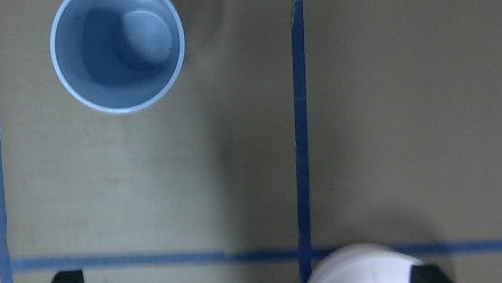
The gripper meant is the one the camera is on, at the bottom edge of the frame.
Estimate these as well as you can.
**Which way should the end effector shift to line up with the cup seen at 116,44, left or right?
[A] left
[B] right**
A

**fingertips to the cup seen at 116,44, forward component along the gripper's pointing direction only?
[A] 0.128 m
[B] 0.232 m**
B

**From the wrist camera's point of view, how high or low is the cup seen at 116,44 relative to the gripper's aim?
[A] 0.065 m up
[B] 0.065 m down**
A

